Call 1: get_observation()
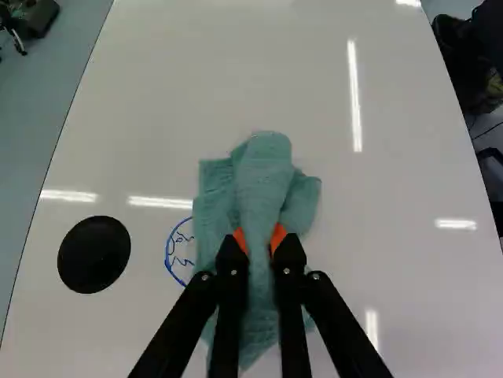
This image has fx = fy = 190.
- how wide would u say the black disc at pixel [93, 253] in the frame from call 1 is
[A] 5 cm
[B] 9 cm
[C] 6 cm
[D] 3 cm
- [B] 9 cm
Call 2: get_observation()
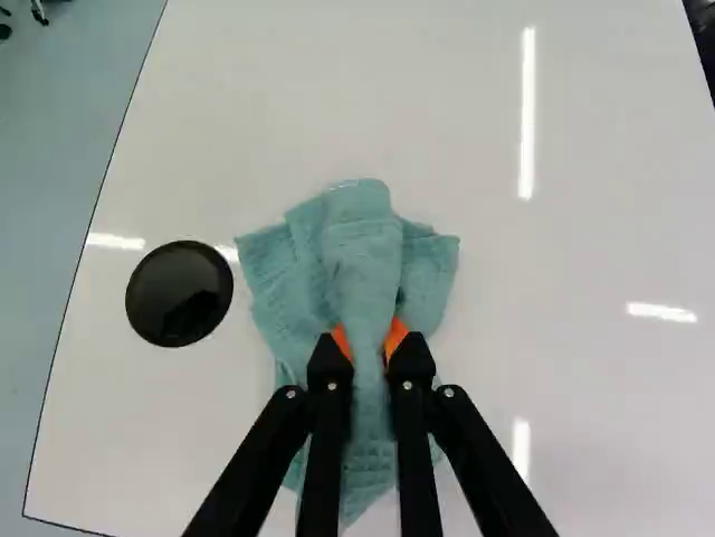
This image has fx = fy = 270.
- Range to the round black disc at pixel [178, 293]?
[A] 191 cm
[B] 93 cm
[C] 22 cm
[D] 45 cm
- [C] 22 cm
